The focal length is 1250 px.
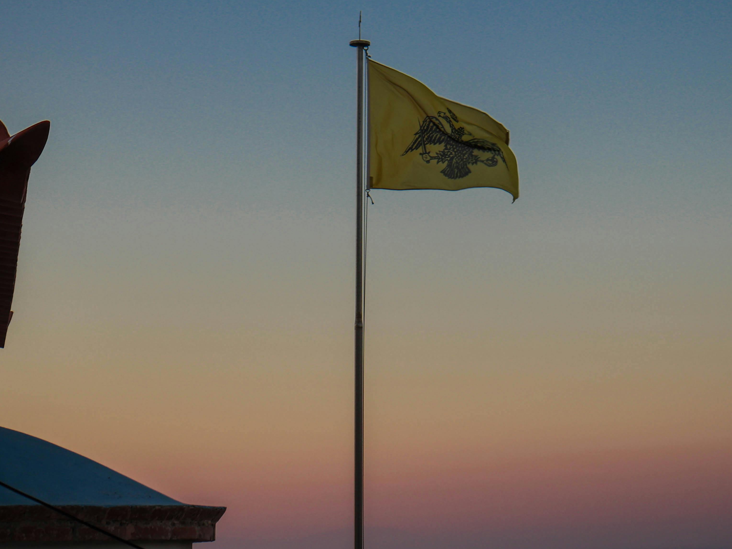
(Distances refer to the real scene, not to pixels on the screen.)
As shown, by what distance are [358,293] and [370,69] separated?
2.76 meters

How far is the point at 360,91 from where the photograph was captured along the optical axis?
14875mm

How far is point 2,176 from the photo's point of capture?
28.3 ft

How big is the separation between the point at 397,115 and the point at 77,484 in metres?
6.10

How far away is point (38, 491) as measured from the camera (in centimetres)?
1109

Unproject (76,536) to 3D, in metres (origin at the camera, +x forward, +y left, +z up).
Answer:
(10.59, 2.45, -2.21)

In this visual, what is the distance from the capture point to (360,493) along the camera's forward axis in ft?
46.9

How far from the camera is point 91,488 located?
11.4m

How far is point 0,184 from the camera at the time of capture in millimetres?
8715

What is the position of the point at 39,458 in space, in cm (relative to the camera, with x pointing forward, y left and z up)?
(1172, 306, -172)

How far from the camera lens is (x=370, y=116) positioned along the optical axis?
14984 mm

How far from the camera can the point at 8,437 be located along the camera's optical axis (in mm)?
12148

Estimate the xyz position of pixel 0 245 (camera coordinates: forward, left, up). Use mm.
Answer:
(9642, 2828, 227)

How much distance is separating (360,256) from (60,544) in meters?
5.40

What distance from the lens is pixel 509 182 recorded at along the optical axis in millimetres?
15420
